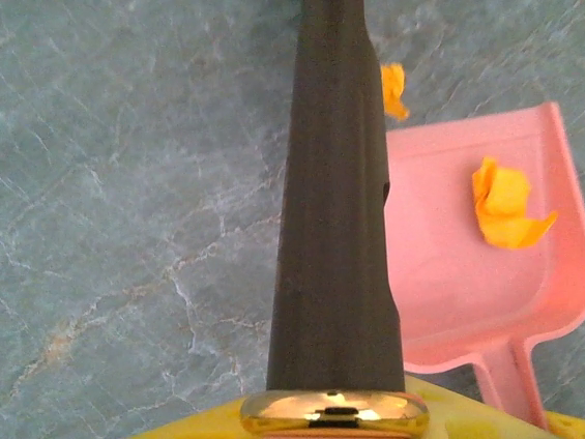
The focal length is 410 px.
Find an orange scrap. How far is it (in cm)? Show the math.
Position in the image: (395, 91)
Endpoints: (392, 63), (396, 119)
Size in the image = sqrt((396 - 392)**2 + (119 - 63)**2) = 56 px
Real size ~ 2.8 cm
Distance from the camera = focal length * real size / size in the image = 410 * 2.8 / 56 = 20.5 cm
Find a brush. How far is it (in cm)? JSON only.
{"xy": [331, 208], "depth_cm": 7.9}
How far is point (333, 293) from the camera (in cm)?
7.1
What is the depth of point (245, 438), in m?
0.066
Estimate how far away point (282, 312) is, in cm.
7.3
